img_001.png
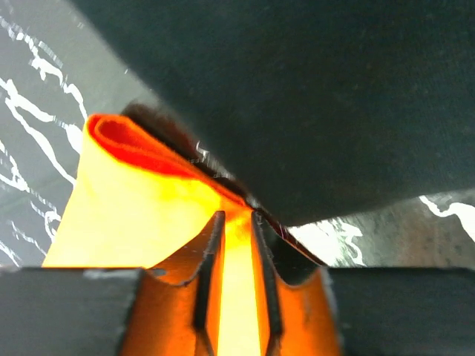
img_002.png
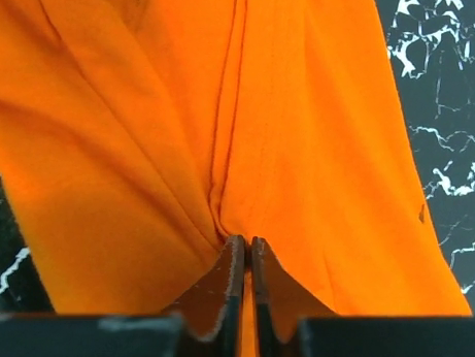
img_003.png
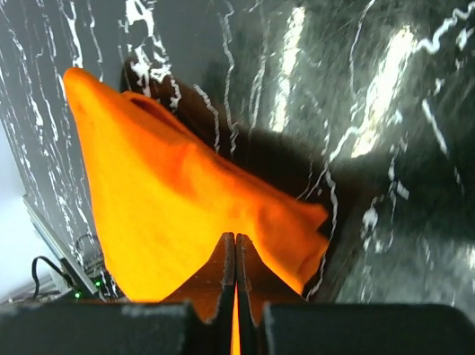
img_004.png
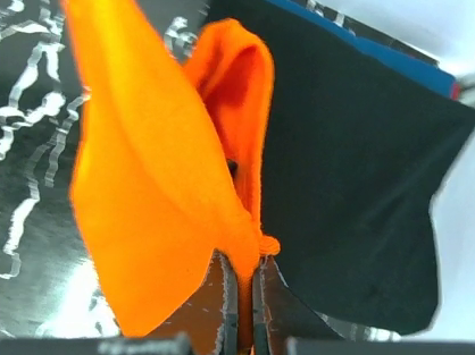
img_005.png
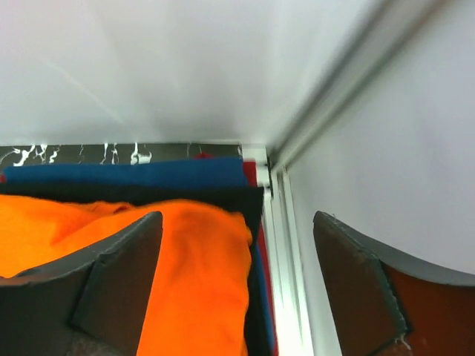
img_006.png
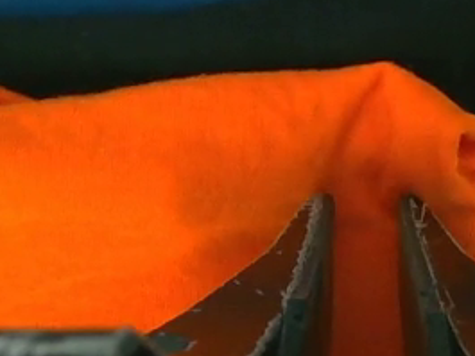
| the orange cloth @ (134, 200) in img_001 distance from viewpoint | 164mm |
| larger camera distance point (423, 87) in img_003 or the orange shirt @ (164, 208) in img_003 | The orange shirt @ (164, 208) in img_003 |
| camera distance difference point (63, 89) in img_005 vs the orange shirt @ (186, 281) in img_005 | 45mm |
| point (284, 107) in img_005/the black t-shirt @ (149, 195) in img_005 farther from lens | Point (284, 107) in img_005 |
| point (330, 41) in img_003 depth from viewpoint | 126mm |
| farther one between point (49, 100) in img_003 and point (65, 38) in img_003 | Point (49, 100) in img_003 |
